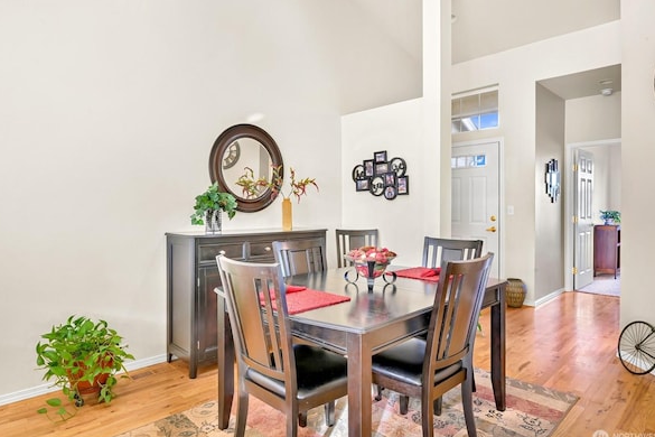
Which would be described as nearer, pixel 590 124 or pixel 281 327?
pixel 281 327

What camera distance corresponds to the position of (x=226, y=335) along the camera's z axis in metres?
2.09

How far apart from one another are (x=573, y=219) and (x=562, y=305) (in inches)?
53.3

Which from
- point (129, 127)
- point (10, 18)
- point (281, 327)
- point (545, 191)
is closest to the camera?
point (281, 327)

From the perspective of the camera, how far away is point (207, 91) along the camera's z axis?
3.42 meters

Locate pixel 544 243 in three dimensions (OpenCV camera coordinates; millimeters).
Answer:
(2662, 310, 5072)

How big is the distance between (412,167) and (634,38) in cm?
191

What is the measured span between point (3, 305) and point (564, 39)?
220 inches

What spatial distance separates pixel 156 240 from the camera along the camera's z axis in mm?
3122

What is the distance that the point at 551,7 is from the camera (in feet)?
13.9

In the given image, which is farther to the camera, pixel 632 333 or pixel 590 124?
pixel 590 124

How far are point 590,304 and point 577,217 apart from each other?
1278 mm

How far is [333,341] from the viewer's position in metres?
1.58

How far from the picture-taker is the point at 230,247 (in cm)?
306

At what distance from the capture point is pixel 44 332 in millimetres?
2584

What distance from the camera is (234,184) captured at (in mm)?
3609

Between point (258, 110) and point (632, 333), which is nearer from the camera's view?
point (632, 333)

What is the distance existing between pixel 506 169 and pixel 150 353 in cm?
432

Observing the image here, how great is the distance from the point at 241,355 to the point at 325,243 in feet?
7.60

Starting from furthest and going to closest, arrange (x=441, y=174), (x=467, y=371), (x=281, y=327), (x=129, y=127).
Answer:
(x=441, y=174) > (x=129, y=127) > (x=467, y=371) > (x=281, y=327)

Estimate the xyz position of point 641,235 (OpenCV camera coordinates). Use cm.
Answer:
(225, 13, 298)

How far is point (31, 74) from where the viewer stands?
2527 mm

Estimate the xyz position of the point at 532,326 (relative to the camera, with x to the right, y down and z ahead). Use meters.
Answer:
(2.01, 1.06, 4.06)
